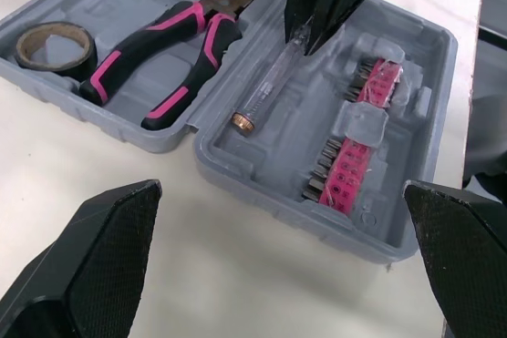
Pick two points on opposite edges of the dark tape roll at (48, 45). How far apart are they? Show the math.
Real span ≈ 4.3 cm
Edges: (19, 38), (96, 57)
Apparent span = sqrt((96 - 19)^2 + (57 - 38)^2) = 79 px
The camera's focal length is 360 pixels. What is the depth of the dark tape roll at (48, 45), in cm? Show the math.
Depth = focal length * real span / apparent span = 360 * 4.3 / 79 = 19.6 cm
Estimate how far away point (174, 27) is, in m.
0.222
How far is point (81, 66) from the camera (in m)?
0.197
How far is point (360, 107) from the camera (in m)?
0.215
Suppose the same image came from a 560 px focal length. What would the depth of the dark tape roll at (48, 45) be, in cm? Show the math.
Depth = focal length * real span / apparent span = 560 * 4.3 / 79 = 30.5 cm
